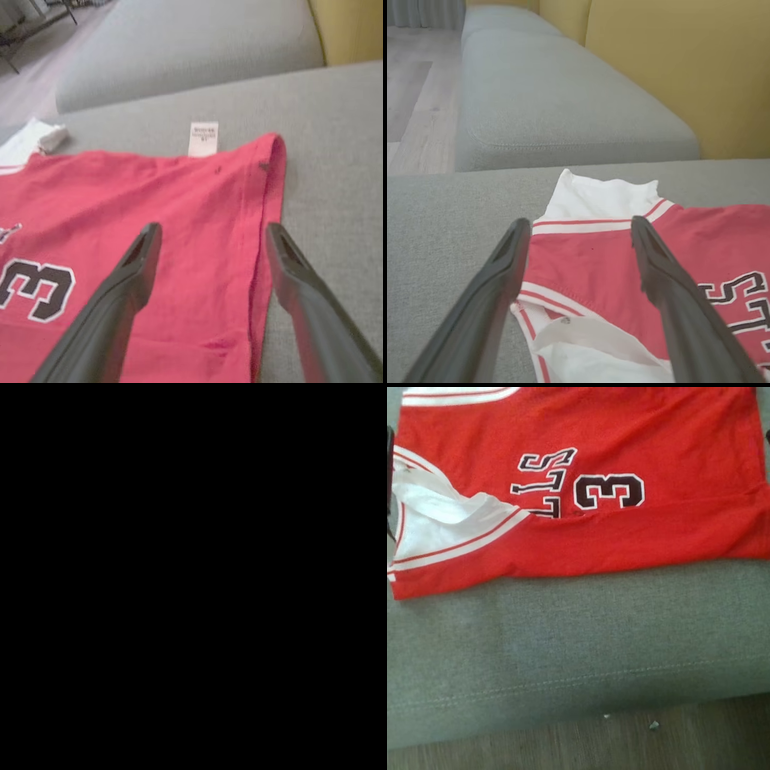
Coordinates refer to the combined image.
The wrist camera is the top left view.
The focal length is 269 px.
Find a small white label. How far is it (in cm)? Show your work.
Position in the image: (204, 138)
Endpoints: (189, 138), (217, 139)
Span in the image = sqrt((217 - 189)**2 + (139 - 138)**2) = 28 px
Physical span ~ 2.6 cm
Depth = focal length * physical span / span in the image = 269 * 2.6 / 28 = 25.0 cm
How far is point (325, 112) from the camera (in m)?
0.256
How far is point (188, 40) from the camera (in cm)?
49.6
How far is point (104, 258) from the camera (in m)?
0.211
